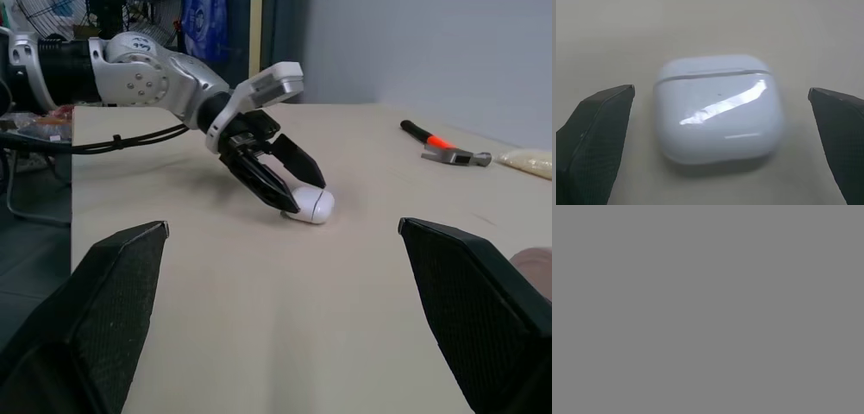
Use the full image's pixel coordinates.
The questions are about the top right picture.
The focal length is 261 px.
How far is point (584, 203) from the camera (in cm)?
6.0
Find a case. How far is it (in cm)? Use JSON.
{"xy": [719, 106], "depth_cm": 9.0}
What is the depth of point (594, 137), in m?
0.065
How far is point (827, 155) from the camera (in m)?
0.085
